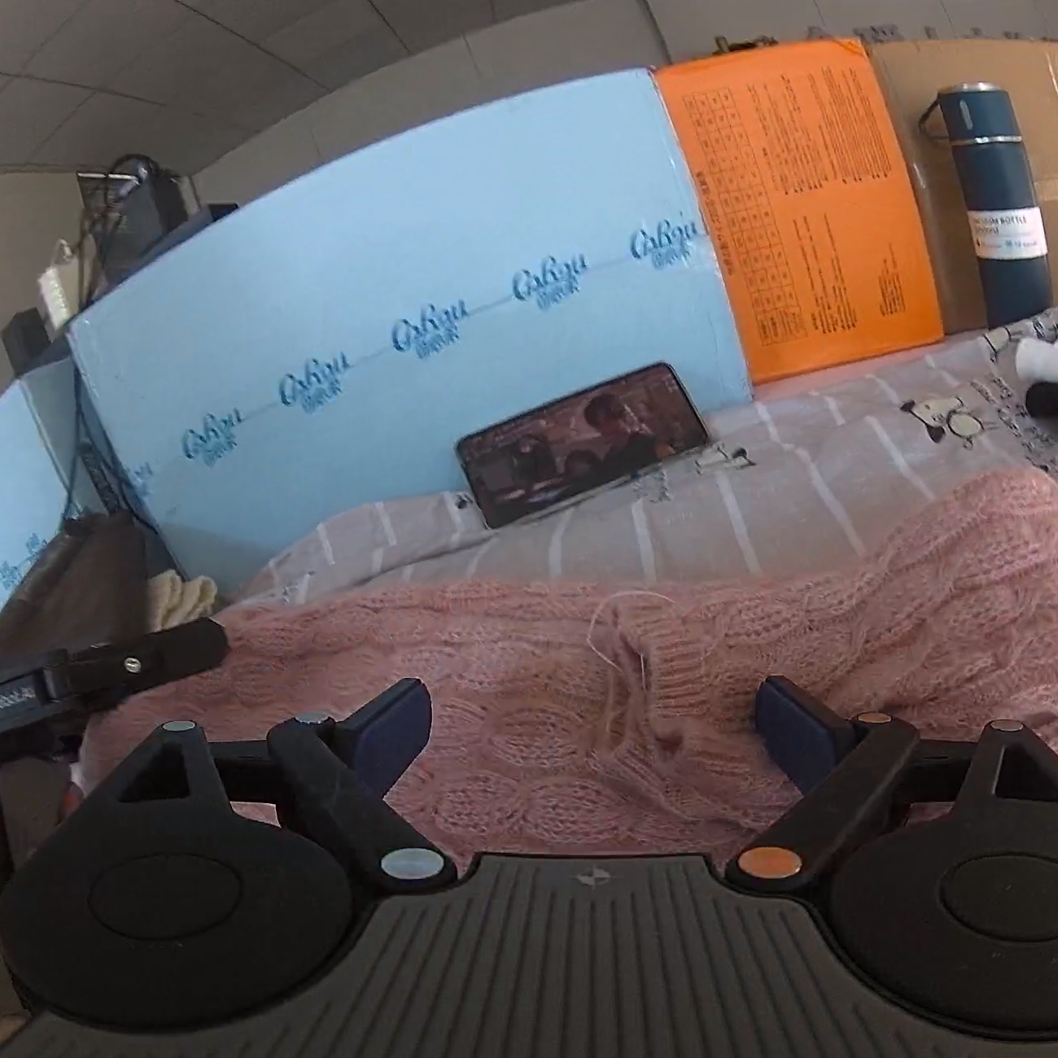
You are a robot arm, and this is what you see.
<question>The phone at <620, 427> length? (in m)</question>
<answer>About 0.158 m</answer>
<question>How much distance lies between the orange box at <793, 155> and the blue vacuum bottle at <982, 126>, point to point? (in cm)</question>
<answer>About 16.0 cm</answer>
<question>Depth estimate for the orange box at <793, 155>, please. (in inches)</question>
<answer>About 15.4 in</answer>
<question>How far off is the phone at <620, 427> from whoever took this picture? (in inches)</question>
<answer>About 15.6 in</answer>
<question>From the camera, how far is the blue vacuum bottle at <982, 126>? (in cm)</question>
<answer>About 29.6 cm</answer>
